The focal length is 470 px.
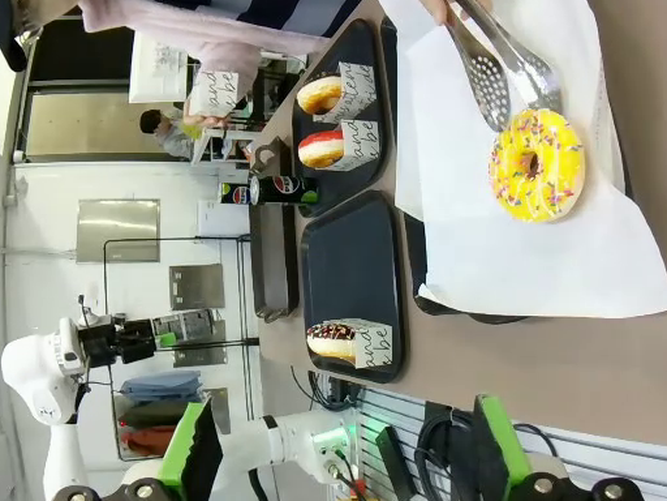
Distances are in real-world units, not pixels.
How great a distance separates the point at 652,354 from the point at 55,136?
4249 mm

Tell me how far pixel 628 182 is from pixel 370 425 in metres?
0.829

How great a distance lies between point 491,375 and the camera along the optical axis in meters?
0.443

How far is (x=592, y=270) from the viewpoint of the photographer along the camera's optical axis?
0.315m

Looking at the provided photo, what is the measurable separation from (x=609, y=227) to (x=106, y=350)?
0.794 meters

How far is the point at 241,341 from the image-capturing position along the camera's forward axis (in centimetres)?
408.9

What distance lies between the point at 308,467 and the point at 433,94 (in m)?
0.906

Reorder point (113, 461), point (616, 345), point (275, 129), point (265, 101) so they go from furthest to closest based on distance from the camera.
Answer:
point (113, 461)
point (265, 101)
point (275, 129)
point (616, 345)

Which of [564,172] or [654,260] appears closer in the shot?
[654,260]

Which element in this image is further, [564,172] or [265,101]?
[265,101]

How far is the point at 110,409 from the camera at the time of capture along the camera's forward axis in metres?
3.483

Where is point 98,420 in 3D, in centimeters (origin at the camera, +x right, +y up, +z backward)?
(-197.4, -140.2, -343.3)

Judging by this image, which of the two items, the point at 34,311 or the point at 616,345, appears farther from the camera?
the point at 34,311

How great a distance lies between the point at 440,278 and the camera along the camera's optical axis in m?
0.494

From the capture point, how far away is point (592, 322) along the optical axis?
335mm

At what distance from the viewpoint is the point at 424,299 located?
0.525 m

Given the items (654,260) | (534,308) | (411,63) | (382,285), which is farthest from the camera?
(382,285)

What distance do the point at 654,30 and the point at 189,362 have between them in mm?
4080

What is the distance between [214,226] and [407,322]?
356.6 centimetres

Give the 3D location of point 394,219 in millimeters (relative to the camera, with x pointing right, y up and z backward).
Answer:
(79, 40, -610)

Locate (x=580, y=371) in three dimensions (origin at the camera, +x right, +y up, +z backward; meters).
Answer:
(0.203, -0.097, -0.342)

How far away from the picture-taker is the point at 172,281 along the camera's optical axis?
3866 mm

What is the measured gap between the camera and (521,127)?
348mm
